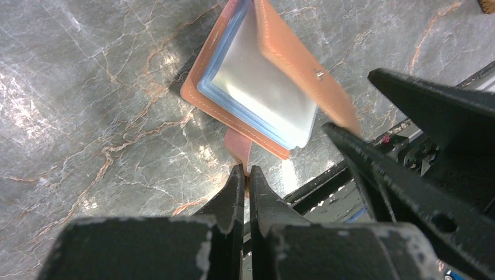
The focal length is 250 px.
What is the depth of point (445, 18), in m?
0.307
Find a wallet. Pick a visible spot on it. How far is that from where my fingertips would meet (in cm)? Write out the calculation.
Where the fingertips would meet: pixel (248, 172), depth ≈ 14.9 cm
Wallet: pixel (258, 84), depth ≈ 16.5 cm
Ahead = object depth − fingertip depth = 16.5 − 14.9 = 1.6 cm
Right of the fingertips ≈ 0.7 cm
Down from the fingertips ≈ -5.5 cm
Straight-line distance = √(ahead² + right² + down²) = √(1.6² + 0.7² + (-5.5)²) = 5.8 cm
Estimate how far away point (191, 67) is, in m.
0.161
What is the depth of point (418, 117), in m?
0.164
